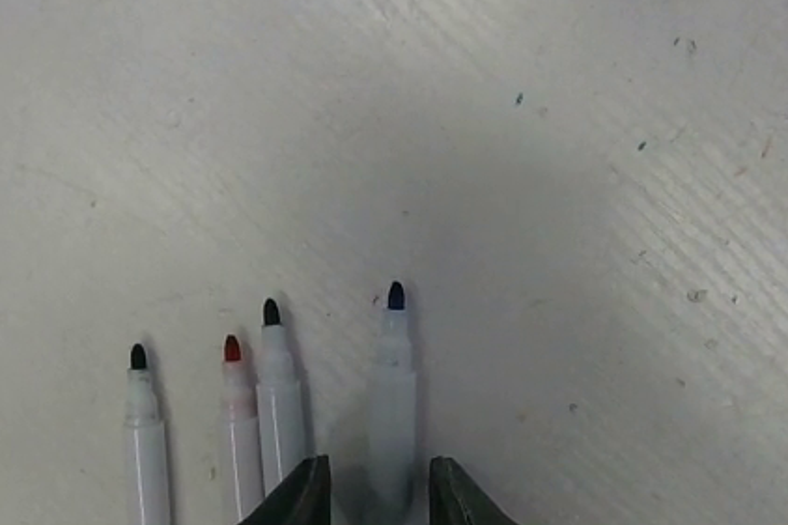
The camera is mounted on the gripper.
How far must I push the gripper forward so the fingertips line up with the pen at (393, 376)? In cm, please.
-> 1.0 centimetres
